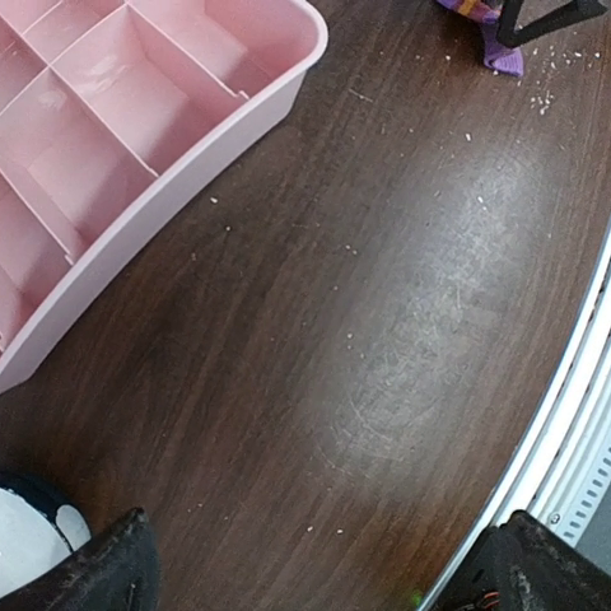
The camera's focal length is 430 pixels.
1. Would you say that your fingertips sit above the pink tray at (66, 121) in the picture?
no
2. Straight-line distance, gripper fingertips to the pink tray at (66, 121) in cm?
29.6 centimeters
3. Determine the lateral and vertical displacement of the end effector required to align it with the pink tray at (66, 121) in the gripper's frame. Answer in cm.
left: 17.9 centimeters and up: 11.2 centimeters
